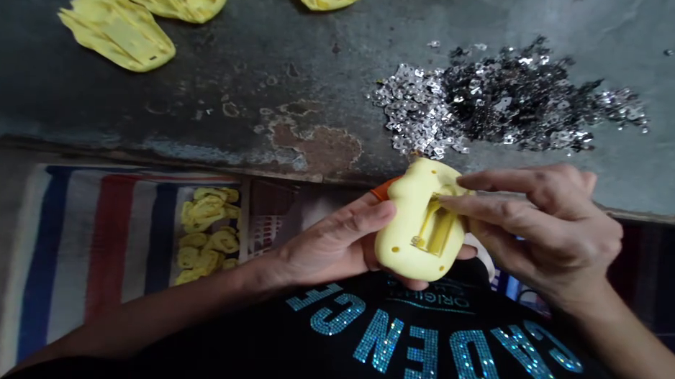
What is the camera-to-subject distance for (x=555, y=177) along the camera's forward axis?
0.11 m

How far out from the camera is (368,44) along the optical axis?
26.5cm

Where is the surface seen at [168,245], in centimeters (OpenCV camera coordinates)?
(-59.9, 27.4, 95.9)

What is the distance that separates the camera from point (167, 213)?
3.157 feet

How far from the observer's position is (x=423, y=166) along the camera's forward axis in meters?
0.17

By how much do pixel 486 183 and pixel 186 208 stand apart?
1074mm

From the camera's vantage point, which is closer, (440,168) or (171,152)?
(440,168)

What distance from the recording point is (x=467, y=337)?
0.12m

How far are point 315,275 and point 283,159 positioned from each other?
15.0cm

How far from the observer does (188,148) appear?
0.27 metres

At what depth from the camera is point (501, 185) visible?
0.414 ft

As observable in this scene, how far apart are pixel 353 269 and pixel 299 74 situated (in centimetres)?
26.5

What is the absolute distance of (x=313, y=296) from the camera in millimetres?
161

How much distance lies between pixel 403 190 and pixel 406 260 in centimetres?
6.0

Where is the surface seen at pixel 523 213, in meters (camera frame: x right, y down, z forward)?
(0.100, 0.017, 0.109)

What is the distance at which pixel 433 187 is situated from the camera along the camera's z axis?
0.15m

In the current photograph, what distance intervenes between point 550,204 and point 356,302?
0.14 metres

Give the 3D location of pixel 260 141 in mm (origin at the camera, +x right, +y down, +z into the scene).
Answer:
(-75, -64, 260)

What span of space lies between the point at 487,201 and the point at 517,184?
0.02 m
